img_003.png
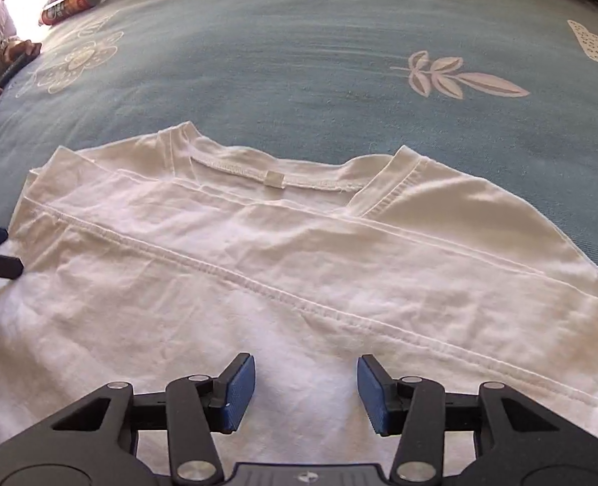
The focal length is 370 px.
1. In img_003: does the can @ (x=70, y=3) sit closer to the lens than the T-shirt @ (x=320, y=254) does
No.
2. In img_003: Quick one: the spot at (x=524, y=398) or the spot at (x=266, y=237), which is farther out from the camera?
spot at (x=266, y=237)
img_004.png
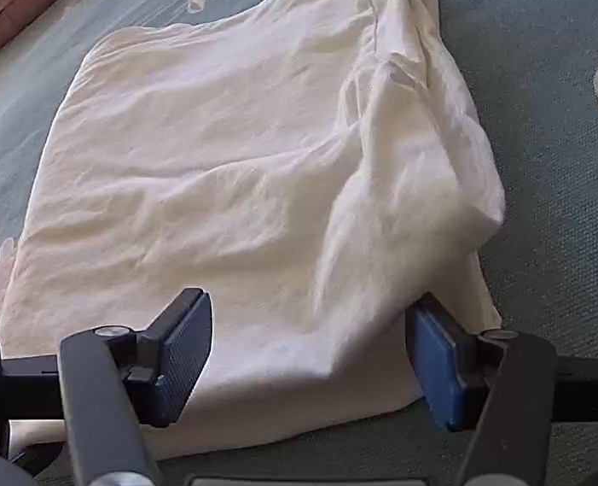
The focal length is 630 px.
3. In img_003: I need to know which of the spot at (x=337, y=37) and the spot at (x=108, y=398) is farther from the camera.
spot at (x=337, y=37)
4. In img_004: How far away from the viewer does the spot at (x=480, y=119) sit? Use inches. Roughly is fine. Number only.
9
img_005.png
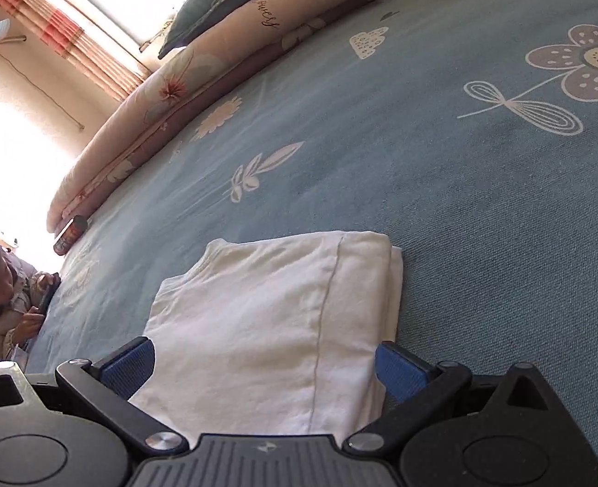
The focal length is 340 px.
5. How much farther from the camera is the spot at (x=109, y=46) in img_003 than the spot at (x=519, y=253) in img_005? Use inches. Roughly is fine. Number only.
12
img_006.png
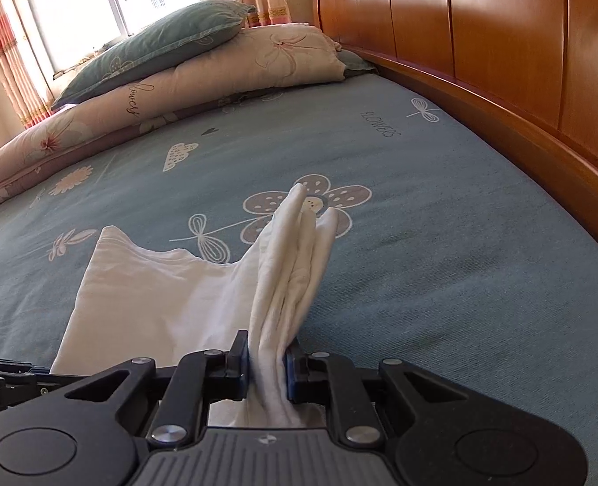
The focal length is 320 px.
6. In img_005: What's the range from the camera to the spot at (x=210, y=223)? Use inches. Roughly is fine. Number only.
16
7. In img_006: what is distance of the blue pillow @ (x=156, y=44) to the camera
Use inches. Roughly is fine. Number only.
30
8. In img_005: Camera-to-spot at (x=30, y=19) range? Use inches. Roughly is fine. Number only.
64
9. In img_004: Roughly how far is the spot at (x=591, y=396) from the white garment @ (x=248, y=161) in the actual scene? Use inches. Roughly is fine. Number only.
6
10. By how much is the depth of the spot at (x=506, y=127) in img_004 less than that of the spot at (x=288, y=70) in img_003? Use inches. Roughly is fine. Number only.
4
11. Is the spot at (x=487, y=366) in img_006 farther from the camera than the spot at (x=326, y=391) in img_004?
Yes.
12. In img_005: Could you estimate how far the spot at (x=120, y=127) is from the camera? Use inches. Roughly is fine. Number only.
36
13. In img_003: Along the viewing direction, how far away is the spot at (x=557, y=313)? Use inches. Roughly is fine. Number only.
6
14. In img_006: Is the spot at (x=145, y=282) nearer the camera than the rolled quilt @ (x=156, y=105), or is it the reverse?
spot at (x=145, y=282)
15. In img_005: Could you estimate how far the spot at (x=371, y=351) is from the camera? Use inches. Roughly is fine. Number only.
6
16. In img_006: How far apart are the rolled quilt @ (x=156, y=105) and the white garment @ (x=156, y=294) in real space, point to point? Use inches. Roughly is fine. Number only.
31
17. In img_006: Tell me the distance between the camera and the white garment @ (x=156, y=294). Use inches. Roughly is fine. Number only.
8
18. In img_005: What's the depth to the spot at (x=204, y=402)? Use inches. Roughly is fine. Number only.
8
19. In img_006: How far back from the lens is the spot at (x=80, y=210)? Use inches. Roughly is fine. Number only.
22
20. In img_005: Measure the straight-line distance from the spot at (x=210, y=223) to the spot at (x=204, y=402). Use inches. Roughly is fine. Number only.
10
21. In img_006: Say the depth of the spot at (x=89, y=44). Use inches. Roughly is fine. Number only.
73
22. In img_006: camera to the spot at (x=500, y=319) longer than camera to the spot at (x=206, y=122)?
No.
